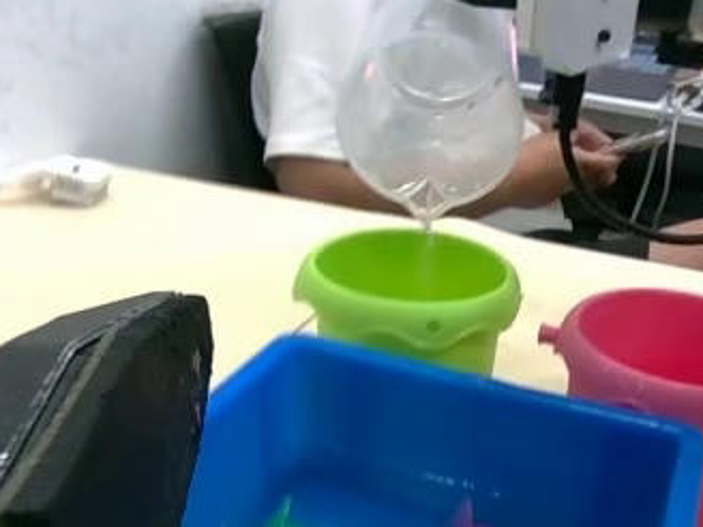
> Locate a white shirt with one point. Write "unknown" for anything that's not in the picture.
(337, 22)
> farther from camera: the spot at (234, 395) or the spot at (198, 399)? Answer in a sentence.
Of the spot at (234, 395) and the spot at (198, 399), the one farther from the camera is the spot at (234, 395).
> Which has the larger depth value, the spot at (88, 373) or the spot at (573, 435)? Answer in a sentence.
Between the spot at (88, 373) and the spot at (573, 435), the object deeper in the scene is the spot at (573, 435).
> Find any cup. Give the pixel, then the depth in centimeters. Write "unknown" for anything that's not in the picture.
(429, 97), 40 centimeters
